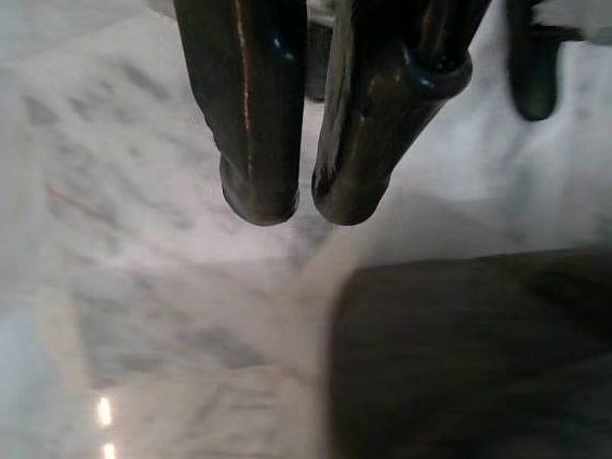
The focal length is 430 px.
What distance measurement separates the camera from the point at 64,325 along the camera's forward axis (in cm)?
66.3

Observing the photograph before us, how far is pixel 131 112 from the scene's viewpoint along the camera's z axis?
0.615 meters

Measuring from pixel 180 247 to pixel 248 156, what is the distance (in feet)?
1.974

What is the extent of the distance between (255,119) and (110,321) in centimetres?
68.3

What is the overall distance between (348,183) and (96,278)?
0.659 meters

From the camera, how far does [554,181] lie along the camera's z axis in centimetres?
64.2

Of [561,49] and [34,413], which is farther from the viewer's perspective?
[34,413]

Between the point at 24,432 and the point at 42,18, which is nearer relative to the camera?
the point at 42,18

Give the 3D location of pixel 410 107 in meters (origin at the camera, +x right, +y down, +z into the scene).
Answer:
(0.015, -0.017, 0.061)

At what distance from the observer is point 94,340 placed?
665mm

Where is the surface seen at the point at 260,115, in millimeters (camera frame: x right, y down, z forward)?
(-7, -17, 62)

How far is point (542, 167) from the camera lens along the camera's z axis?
0.637 meters

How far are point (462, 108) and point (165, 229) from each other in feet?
1.534

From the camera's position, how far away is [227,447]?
0.717 meters

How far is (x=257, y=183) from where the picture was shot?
7.7 centimetres

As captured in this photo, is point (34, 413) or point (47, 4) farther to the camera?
point (34, 413)

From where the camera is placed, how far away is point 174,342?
26.09 inches

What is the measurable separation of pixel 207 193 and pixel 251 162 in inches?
22.80

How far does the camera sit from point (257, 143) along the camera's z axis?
0.067 metres

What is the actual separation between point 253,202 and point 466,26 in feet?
0.157

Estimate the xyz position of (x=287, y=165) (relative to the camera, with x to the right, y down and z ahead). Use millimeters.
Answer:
(-3, -11, 74)
